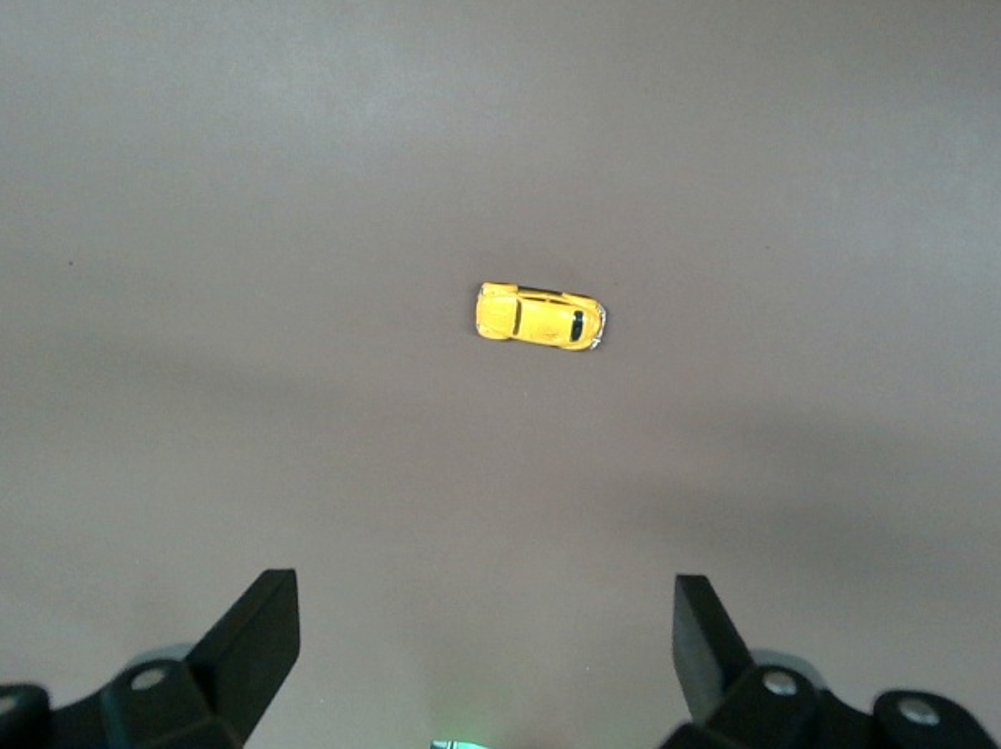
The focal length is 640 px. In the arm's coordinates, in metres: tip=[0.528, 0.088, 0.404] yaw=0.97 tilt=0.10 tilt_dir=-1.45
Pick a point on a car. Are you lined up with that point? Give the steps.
Car: pixel (541, 316)
Where the gripper would land: (551, 343)
Offset right in the image ≈ -0.007 m
Offset up in the image ≈ 0.023 m
Image right, in the arm's axes = (cos(yaw), sin(yaw)) = (cos(0.97), sin(0.97)) = (0.565, 0.825)
Image up, in the arm's axes = (-sin(yaw), cos(yaw)) = (-0.825, 0.565)
Move = offset right × image right + offset up × image up = -0.007 × (0.565, 0.825) + 0.023 × (-0.825, 0.565) = (-0.023, 0.007) m
New position = tip + move = (0.528, 0.088) + (-0.023, 0.007) = (0.505, 0.095) m
Distance to move = √((-0.023)² + 0.007²) = 0.024 m
Lined up (within 0.02 m)? 0.024 ≥ 0.02, so no
